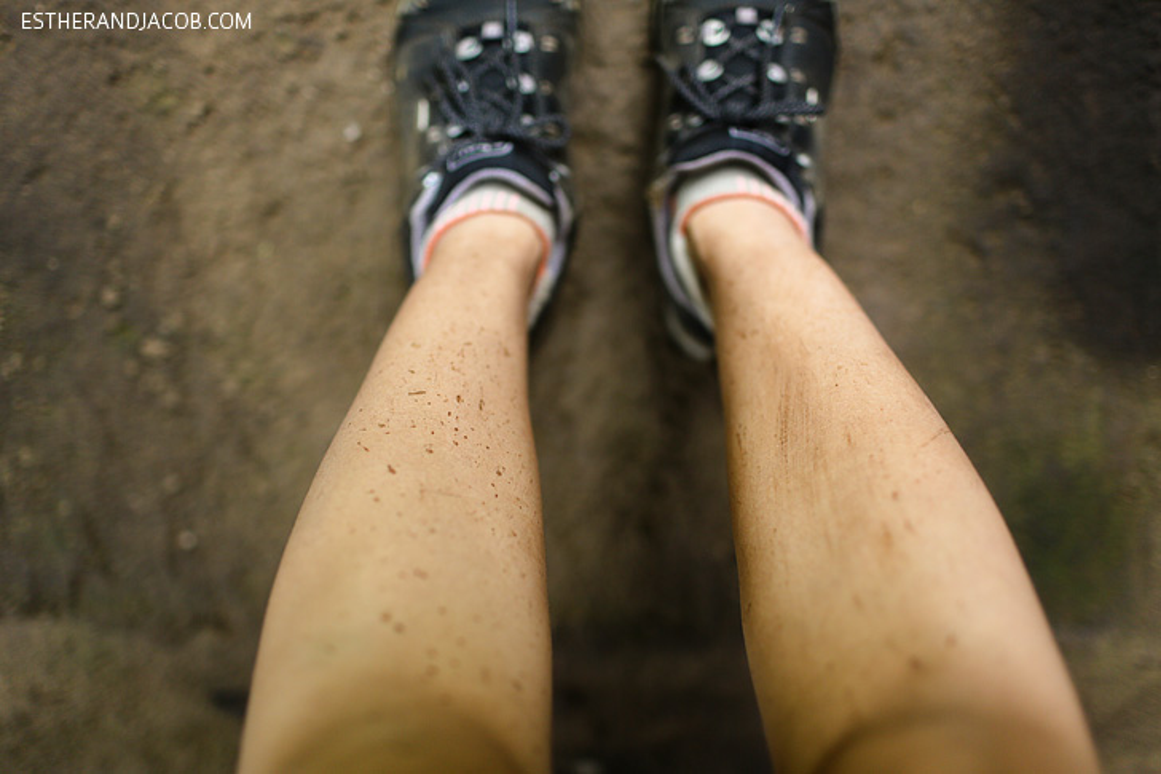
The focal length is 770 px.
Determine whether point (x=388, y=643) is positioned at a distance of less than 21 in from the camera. Yep
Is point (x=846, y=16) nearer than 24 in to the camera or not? Yep
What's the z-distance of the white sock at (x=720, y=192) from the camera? About 16.5 in
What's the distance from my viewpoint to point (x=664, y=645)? About 19.8 in
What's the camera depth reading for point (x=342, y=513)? About 10.7 in
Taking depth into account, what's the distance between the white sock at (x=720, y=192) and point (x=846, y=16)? About 6.6 in
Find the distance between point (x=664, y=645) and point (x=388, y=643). About 11.5 in
